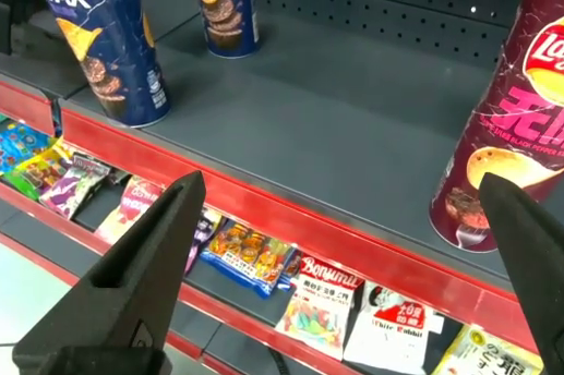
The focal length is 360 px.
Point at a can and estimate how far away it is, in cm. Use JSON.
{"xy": [104, 25], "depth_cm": 27.4}
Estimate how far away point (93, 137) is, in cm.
37.0
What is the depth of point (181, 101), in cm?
38.7
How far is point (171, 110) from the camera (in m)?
0.376
